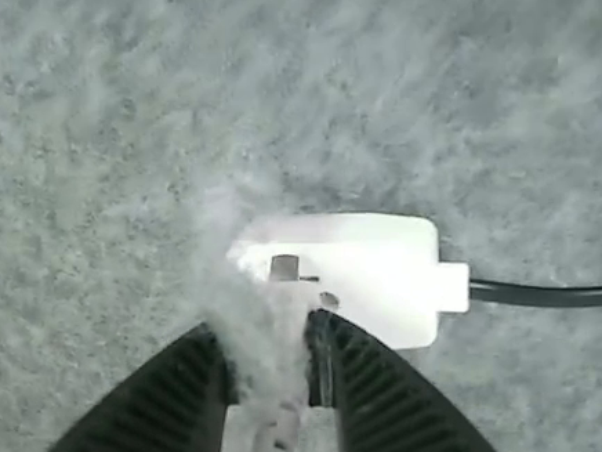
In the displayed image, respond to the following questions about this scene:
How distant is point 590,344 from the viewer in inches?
6.63

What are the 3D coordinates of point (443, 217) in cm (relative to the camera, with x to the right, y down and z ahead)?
(3.6, -0.2, 15.8)

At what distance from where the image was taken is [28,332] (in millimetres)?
197

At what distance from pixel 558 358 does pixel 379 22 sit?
10.3 cm

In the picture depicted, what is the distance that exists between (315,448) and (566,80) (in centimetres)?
13.4

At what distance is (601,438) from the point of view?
0.597 ft

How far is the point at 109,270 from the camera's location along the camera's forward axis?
182 mm

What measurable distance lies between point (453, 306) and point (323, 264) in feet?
0.115

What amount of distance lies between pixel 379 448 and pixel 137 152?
10.3cm

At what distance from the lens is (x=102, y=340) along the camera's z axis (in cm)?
19.4

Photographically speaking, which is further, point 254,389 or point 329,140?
point 329,140

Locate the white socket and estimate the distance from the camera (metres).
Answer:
(369, 275), 0.146 metres

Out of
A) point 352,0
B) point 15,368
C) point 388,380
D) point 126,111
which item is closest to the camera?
point 388,380

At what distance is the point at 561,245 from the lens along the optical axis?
0.157m

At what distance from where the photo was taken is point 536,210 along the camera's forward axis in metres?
0.154

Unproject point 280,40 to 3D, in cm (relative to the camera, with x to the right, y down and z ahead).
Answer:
(-0.5, -4.3, 14.4)

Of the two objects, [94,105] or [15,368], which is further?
[15,368]

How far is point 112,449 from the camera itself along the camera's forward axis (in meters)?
0.088

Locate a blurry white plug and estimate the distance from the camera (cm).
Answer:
(272, 427), 12.0 cm
